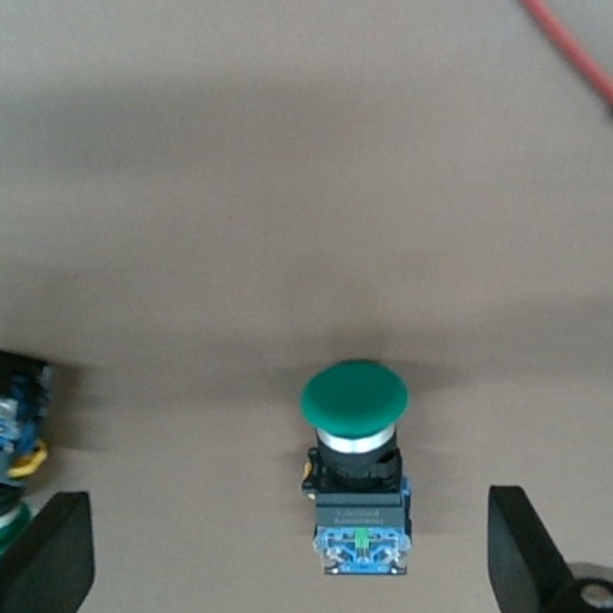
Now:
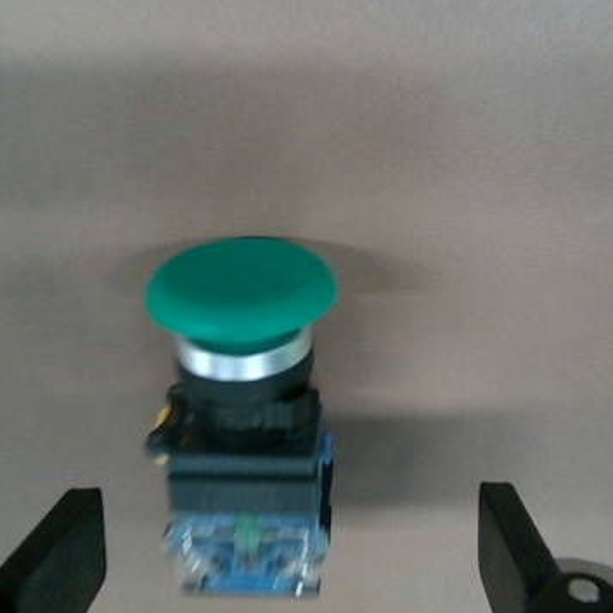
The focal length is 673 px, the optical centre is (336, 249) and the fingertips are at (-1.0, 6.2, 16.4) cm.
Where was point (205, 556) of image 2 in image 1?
[337, 551]
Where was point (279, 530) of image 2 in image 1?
[381, 536]
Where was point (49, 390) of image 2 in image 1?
[236, 452]
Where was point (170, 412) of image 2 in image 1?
[312, 466]
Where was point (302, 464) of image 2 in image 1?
[393, 497]
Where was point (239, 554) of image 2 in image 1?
[357, 550]
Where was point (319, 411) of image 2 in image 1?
[401, 465]
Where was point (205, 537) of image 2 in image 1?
[337, 540]
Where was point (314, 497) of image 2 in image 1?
[401, 516]
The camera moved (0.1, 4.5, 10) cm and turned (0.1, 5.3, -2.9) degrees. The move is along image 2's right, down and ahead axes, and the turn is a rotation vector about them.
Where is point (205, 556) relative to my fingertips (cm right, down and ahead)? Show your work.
In image 1: (337, 551)
Lens distortion: small
With the camera's turn undone = (337, 551) rotated by (-0.1, -5.3, 2.9) degrees = (259, 552)
Parallax in x = 259 - 205 = 54 px
Pixels from centre = 259 - 336 = -77 px
Depth = (focal length · move right - pixels from centre · move ahead) / parallax = (673 · 0.1 - (-77) · 10) / 54 = (67.3 - (-770)) / 54 = 837.3 / 54 = 15.5 cm
Right of the camera = (x - centre x) · depth / focal length = (205 - 336) · 15.5 / 673 = -3.0 cm
Down from the camera = (y - centre y) · depth / focal length = (556 - 249) · 15.5 / 673 = 7.1 cm
Offset = (right, down, depth) - fingertips = (-3.0, 7.1, 15.5) - (-1.0, 6.2, 16.4) = (-2.0, 0.9, -0.9) cm
Between the fingers? maybe
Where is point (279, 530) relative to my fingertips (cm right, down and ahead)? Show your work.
In image 1: (381, 536)
Lens distortion: small, but the parallax is too slight for a reliable depth
Depth ≈ 14.7 cm
Right of the camera = (x - centre x) · depth / focal length = (279 - 336) · 14.7 / 673 = -1.2 cm
Down from the camera = (y - centre y) · depth / focal length = (530 - 249) · 14.7 / 673 = 6.1 cm
Offset = (right, down, depth) - fingertips = (-1.2, 6.1, 14.7) - (-1.0, 6.2, 16.4) = (-0.2, -0.1, -1.7) cm
Between the fingers? yes
